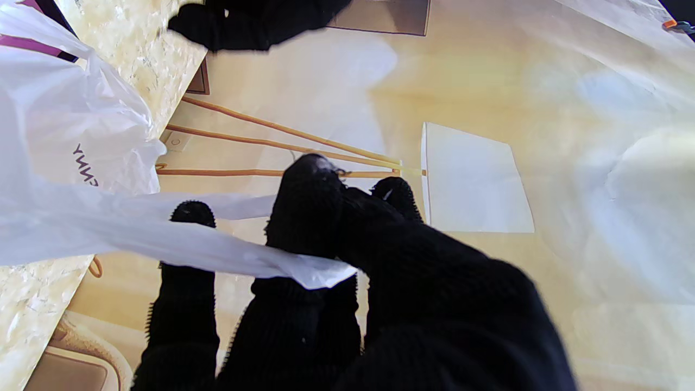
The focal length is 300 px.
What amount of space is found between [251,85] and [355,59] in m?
0.208

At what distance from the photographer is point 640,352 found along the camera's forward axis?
14.53 inches

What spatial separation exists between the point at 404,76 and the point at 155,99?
0.424 m

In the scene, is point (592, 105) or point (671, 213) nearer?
point (671, 213)

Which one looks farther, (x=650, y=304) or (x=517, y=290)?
(x=650, y=304)

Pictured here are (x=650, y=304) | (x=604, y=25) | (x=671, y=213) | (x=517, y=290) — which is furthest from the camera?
(x=604, y=25)

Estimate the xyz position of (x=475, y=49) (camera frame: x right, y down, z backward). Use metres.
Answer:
(0.286, -0.291, -0.596)

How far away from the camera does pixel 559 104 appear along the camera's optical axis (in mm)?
560

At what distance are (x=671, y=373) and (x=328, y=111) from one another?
59.6 centimetres

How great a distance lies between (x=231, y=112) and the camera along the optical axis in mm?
548

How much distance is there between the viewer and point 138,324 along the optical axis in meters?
0.352

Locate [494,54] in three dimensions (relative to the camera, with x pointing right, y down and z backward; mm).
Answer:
(324, -282, -596)

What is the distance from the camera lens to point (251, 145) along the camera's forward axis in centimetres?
52.1

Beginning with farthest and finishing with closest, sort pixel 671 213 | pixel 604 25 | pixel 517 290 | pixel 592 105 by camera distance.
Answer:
pixel 604 25
pixel 592 105
pixel 671 213
pixel 517 290

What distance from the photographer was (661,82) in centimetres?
63.7

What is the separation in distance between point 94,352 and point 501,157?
24.55 inches

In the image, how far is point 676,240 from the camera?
45.6 cm

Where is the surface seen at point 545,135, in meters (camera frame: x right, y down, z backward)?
(0.376, -0.104, -0.523)

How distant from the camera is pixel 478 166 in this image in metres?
0.484

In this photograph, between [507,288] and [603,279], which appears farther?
[603,279]

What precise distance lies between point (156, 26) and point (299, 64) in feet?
0.815

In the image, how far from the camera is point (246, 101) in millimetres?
544

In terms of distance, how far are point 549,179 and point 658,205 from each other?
0.631 feet
